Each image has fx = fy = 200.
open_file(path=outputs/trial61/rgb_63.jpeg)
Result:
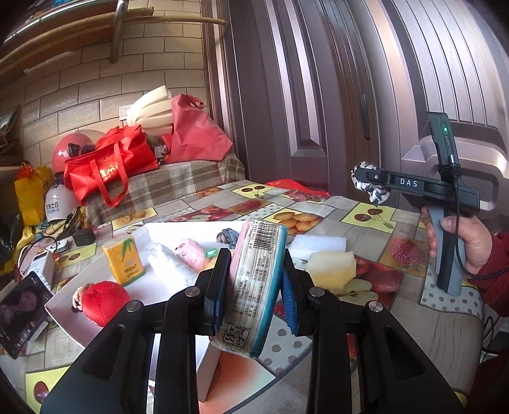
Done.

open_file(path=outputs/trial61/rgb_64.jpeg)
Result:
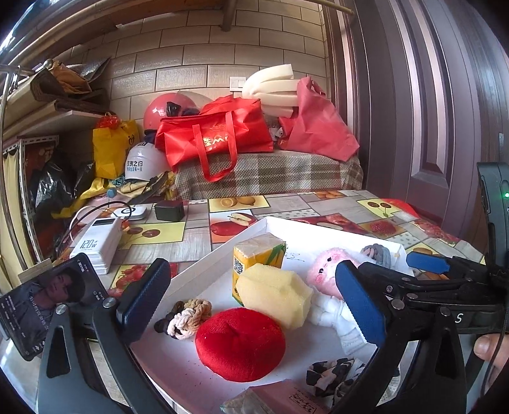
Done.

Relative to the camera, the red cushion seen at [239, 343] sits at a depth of 0.113 m.
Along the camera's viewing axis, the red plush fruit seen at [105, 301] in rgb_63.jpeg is 0.161 m out.
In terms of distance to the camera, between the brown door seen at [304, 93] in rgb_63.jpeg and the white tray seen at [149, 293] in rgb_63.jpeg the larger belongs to the brown door.
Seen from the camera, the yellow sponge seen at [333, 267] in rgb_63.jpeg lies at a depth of 0.227 m.
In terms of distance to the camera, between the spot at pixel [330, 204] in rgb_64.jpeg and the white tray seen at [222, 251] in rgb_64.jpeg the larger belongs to the spot at pixel [330, 204] in rgb_64.jpeg.
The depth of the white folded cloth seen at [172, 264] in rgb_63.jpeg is 0.216 m.
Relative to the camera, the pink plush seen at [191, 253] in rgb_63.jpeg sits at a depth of 0.257 m.
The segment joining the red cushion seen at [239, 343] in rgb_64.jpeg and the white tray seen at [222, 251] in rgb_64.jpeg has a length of 0.150 m.
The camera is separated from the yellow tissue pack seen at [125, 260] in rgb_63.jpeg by 0.246 m.
